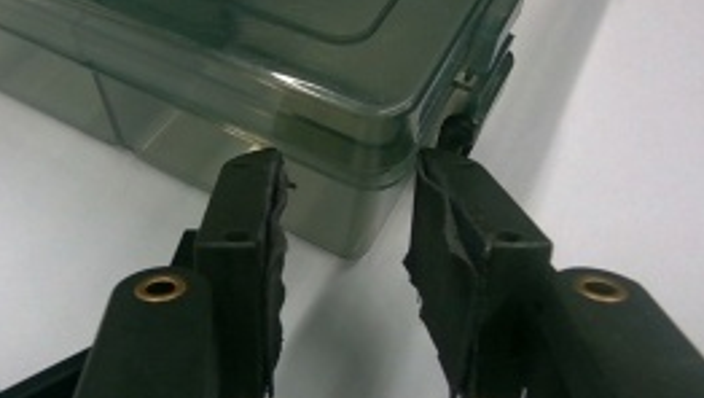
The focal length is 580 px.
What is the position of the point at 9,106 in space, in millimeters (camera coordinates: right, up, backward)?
(-89, 24, -144)

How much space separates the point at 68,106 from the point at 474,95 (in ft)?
0.302

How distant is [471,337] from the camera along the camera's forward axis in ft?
0.237

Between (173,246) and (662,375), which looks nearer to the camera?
(662,375)

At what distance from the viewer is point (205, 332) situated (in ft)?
0.186

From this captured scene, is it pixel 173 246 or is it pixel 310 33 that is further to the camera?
pixel 173 246

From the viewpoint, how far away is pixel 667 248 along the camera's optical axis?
0.444ft

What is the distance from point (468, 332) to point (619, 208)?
0.279 ft

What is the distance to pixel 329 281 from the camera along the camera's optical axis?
12.3 cm

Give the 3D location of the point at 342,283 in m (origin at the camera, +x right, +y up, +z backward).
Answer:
(-0.002, -0.018, -0.123)

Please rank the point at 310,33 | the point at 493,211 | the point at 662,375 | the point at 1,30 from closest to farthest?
the point at 662,375 → the point at 493,211 → the point at 310,33 → the point at 1,30

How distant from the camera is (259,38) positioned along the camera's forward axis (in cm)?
9.8

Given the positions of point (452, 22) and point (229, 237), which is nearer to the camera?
point (229, 237)

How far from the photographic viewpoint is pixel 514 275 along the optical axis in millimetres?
69

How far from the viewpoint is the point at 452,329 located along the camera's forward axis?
0.257 feet

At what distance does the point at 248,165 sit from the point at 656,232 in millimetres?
98

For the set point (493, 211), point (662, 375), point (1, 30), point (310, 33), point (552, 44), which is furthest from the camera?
point (552, 44)

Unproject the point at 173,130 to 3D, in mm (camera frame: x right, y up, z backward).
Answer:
(-37, 14, -119)

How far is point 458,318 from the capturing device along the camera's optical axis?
7.7cm

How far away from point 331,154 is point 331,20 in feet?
0.080

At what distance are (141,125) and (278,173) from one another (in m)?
0.047

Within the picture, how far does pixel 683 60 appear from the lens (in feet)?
0.572

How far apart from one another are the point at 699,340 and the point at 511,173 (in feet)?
0.172
